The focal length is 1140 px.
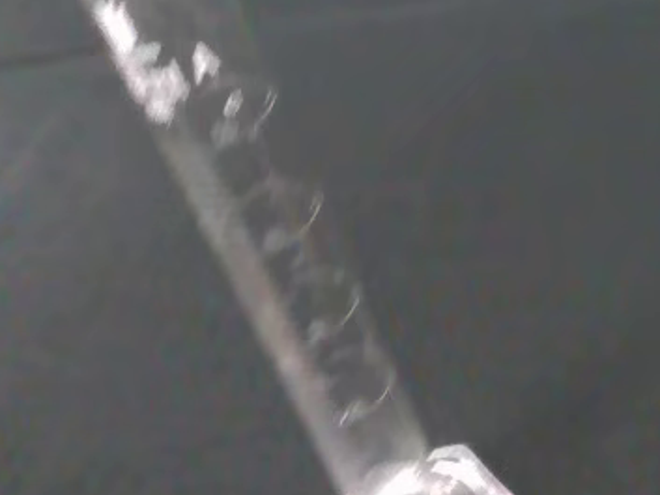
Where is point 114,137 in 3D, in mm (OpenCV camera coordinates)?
(-106, -55, 573)

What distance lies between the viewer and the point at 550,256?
0.404 metres

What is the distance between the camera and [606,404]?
0.348m

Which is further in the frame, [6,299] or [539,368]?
[6,299]

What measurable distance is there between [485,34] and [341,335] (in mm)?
298

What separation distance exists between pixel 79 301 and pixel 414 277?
0.484 feet

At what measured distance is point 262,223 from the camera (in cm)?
24.2

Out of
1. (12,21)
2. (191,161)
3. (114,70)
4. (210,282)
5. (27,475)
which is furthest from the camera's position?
(12,21)

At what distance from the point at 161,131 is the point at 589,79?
0.287 meters

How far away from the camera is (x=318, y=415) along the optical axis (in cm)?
28.3

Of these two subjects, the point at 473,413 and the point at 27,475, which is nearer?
the point at 473,413

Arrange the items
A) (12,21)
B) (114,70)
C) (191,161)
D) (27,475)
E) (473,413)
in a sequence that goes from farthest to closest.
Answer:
(12,21)
(114,70)
(27,475)
(473,413)
(191,161)

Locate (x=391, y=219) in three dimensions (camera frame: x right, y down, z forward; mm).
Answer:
(24, -11, 451)

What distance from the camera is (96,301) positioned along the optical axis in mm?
476

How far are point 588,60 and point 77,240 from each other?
237 millimetres

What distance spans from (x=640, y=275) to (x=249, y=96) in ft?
0.655

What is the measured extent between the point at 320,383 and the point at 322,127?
0.259m

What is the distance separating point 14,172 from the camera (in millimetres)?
581

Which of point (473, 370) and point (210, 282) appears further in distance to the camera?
point (210, 282)

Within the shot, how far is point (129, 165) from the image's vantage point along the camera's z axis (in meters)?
0.548

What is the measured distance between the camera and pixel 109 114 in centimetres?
59.4

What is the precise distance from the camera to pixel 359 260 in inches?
17.26

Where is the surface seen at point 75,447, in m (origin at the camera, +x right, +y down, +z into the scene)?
(-0.090, 0.072, 0.415)
